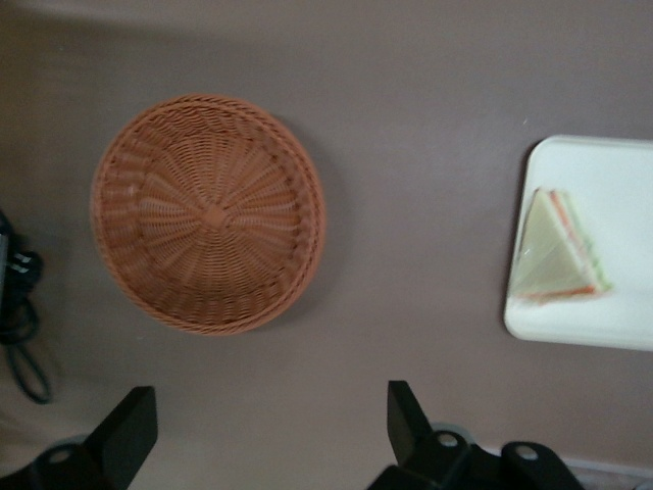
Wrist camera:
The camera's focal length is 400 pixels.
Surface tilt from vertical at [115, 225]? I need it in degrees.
35 deg
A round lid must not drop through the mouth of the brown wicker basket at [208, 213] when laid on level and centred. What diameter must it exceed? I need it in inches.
10.8 in
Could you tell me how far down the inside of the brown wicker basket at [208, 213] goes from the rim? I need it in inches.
1.7 in
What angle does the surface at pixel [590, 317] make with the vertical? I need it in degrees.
90 deg
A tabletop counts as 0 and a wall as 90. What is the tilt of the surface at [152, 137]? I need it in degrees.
56 deg
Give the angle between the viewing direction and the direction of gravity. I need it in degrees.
9 deg
